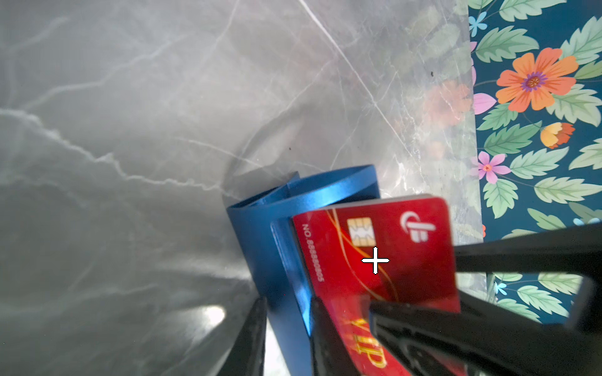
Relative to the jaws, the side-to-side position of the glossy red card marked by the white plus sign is 3 centimeters right.
